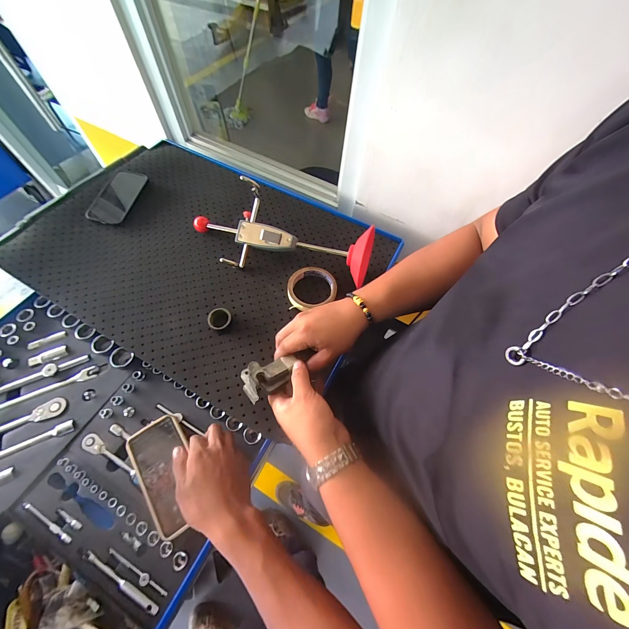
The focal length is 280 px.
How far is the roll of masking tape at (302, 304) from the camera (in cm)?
52.4
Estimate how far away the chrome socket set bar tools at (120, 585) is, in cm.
39.1
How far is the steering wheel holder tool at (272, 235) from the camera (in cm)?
51.1
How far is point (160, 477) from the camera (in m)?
0.439
